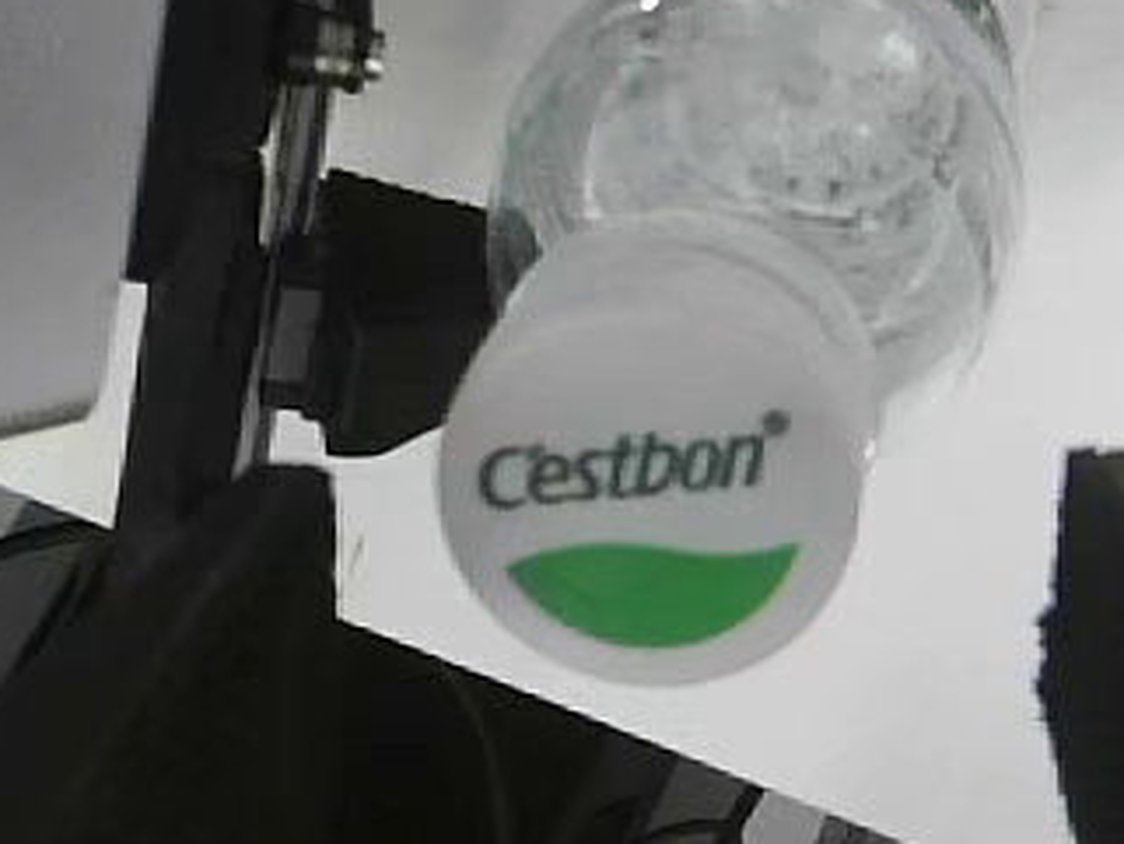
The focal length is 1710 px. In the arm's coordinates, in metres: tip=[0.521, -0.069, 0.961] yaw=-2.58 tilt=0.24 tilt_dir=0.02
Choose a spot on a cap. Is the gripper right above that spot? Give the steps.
Cap: at (653, 502)
Going straight down, the gripper lands at: (701, 580)
Error right in the image ≈ -0.003 m
Error up in the image ≈ 0.006 m
Image right, in the arm's axes = (cos(yaw), sin(yaw)) = (cos(-2.58), sin(-2.58)) = (-0.846, -0.533)
Image up, in the arm's axes = (-sin(yaw), cos(yaw)) = (0.533, -0.846)
Move = error right × image right + error up × image up = -0.003 × (-0.846, -0.533) + 0.006 × (0.533, -0.846) = (0.006, -0.003) m
New position = tip + move = (0.521, -0.069) + (0.006, -0.003) = (0.527, -0.072) m
Distance to move = √(0.006² + (-0.003)²) = 0.007 m
Lined up (within 0.02 m)? 0.007 < 0.02, so yes
